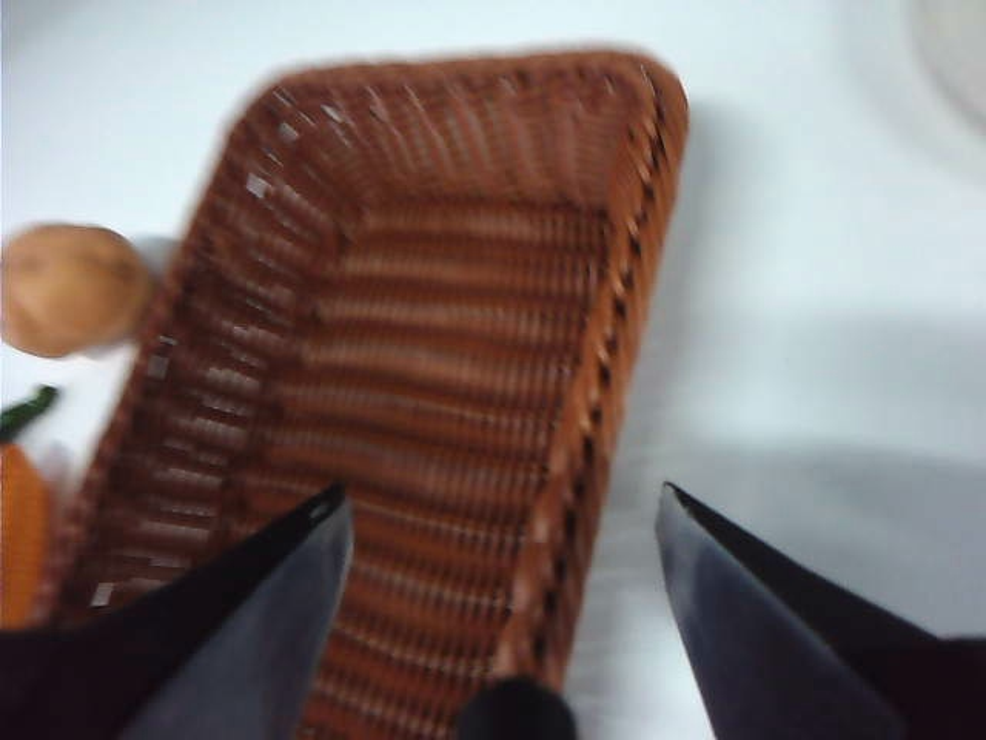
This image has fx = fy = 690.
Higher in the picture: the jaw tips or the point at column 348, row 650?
The jaw tips.
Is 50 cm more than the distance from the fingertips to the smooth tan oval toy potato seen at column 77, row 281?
Yes.
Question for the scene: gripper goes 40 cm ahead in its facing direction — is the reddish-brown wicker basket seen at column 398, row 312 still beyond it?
No.
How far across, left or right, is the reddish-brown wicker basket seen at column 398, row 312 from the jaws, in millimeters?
Left: 47 mm.
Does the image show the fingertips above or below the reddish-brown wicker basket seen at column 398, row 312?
Below.
